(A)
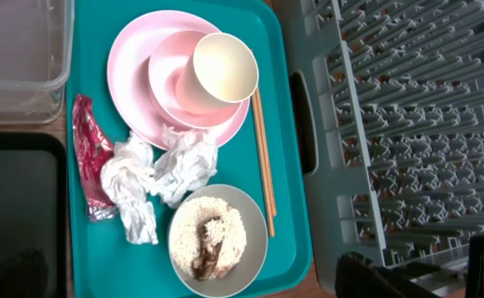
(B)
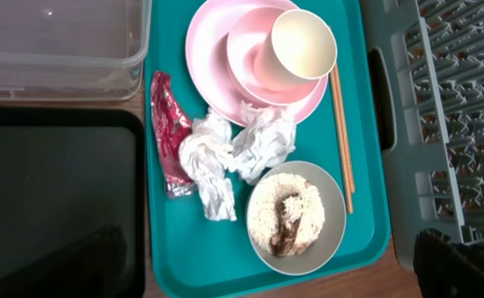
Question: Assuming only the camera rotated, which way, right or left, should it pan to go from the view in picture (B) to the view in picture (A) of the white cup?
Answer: Right.

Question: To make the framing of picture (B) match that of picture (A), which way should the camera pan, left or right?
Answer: Right.

